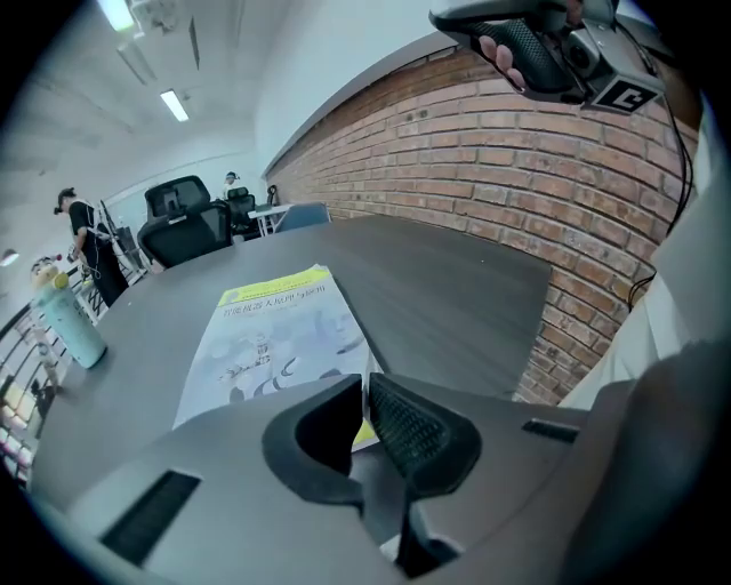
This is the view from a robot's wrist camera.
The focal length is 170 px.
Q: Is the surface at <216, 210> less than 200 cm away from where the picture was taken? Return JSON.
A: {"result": true}
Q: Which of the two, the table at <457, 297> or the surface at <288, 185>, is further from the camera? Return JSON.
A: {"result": "surface at <288, 185>"}
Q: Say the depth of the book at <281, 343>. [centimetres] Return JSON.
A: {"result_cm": 17.3}
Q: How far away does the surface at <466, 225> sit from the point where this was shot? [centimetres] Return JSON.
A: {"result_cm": 56.9}
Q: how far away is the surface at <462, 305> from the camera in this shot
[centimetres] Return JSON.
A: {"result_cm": 23.5}
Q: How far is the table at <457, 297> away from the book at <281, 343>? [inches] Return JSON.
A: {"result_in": 9.9}
